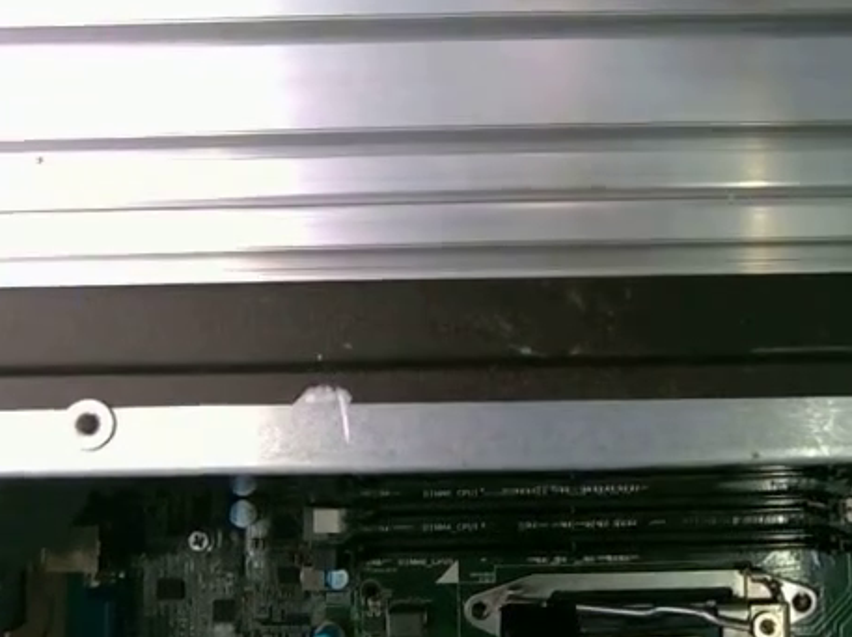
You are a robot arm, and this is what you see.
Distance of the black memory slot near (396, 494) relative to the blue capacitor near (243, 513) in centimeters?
Roughly 4.3 centimeters in a straight line.
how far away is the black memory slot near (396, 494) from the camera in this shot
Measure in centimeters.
I'd estimate 21.6 centimeters.
